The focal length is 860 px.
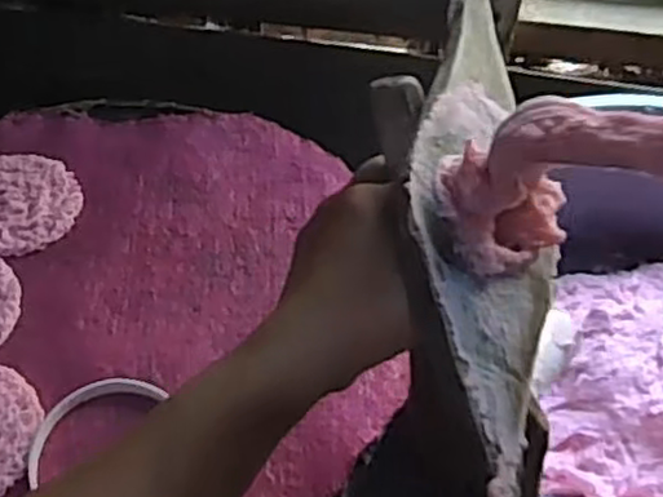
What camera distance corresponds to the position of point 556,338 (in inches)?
17.88

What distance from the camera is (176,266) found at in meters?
0.533

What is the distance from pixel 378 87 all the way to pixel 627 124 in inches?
4.36

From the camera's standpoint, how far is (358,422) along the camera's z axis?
464 mm

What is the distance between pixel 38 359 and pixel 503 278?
0.298 m

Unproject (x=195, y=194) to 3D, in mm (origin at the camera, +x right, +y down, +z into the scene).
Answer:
(-91, -36, 567)

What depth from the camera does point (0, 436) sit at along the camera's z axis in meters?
0.455

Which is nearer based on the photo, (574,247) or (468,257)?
(468,257)

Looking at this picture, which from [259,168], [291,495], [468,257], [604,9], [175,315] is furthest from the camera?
[604,9]

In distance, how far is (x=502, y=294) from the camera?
306mm

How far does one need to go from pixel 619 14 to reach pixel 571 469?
0.412 meters

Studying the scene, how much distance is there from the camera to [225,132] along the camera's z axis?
595mm

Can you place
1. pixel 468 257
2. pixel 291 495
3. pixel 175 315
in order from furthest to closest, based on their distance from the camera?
pixel 175 315 > pixel 291 495 > pixel 468 257

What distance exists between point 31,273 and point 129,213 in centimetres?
7.3

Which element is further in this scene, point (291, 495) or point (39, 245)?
point (39, 245)

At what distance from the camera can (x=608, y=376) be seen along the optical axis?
69.0cm

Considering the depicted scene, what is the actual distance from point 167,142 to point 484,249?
339 millimetres

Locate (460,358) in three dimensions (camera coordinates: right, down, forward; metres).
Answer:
(0.041, 0.035, 0.282)

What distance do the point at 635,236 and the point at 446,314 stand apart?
0.577 metres

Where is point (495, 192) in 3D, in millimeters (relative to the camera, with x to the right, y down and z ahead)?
(57, -20, 303)

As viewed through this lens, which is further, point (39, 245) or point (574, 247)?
point (574, 247)

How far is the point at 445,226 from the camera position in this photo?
31.0 centimetres

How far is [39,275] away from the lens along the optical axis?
20.61 inches
